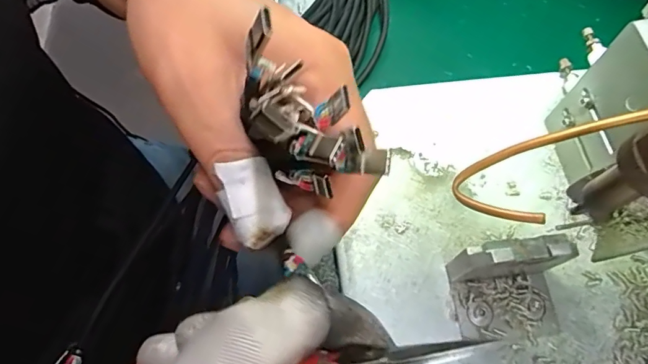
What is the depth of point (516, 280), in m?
0.19
